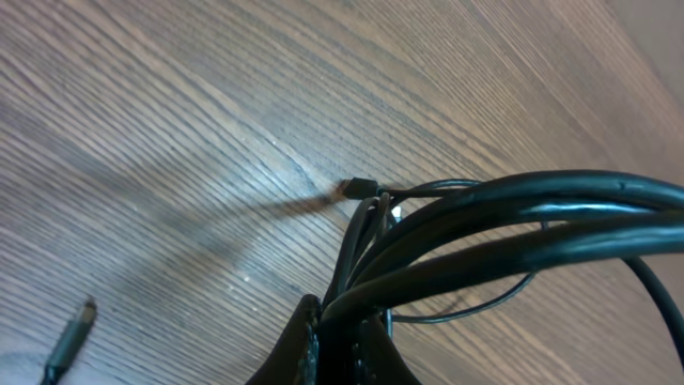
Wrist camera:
Is it pixel column 325, row 60 or pixel column 596, row 57 that's closer to the camera? -> pixel column 325, row 60
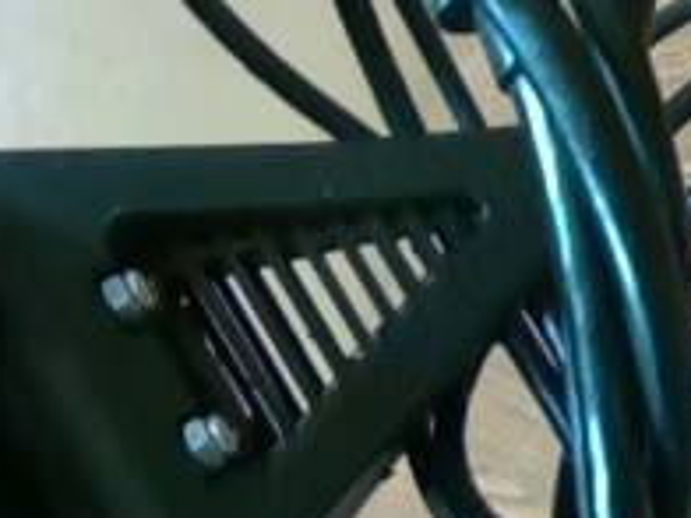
Is it pixel column 174, row 132 or pixel column 350, row 163 that's closer to the camera? -> pixel column 350, row 163
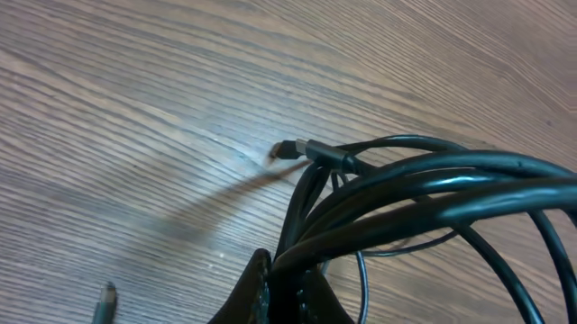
Is it pixel column 459, row 270 or pixel column 145, row 50 that's closer to the camera? -> pixel column 145, row 50
